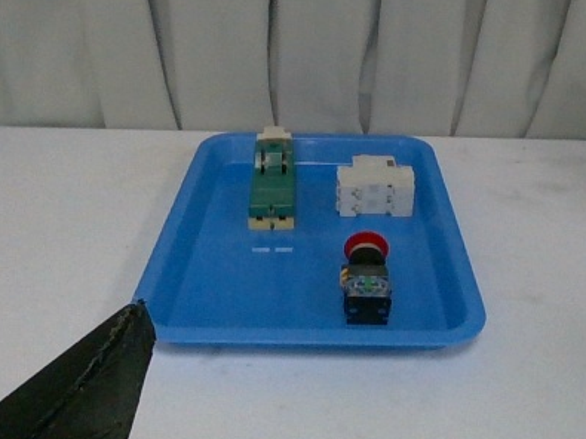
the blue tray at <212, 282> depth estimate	0.513m
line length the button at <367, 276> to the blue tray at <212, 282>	0.136m
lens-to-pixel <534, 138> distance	0.724m
